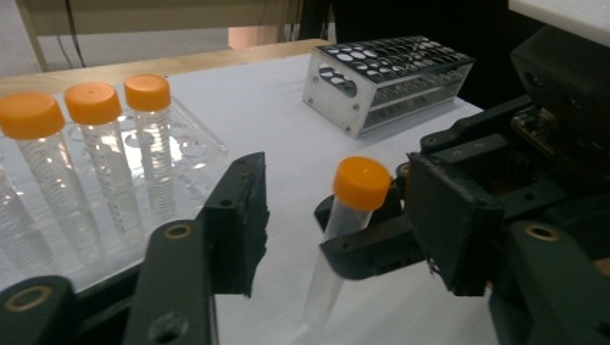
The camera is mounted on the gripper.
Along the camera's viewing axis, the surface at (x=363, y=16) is 1363 millimetres out.
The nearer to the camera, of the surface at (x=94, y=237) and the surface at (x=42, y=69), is the surface at (x=94, y=237).
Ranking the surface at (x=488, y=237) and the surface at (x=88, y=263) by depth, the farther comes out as the surface at (x=88, y=263).
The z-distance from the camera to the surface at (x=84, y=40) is 1959 millimetres.
